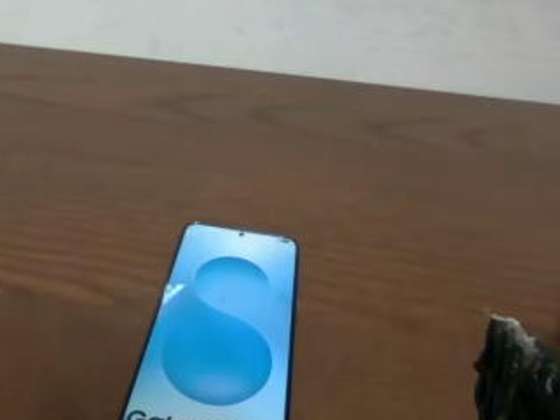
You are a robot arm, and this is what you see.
The along-axis distance from the fingertips to the phone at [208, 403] works out to 11.2 cm.
The arm's lateral step to align the jaws with the phone is 0.9 cm left.
